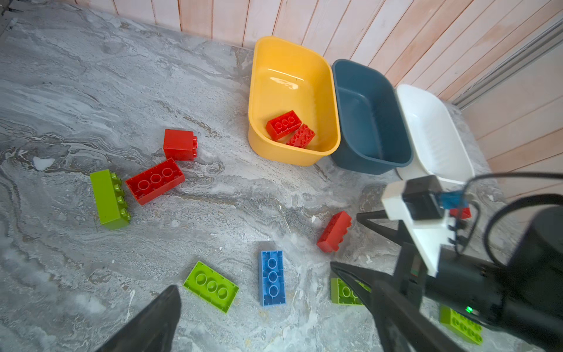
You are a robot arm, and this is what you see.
Which side edge of the image is the lime green lego seen at x=114, y=214 not close to, right or left?
a: right b: left
a
To drag the lime green lego seen at x=114, y=214 toward the centre of the photo, which way should it be pulled, left or right?
a: right b: left
a
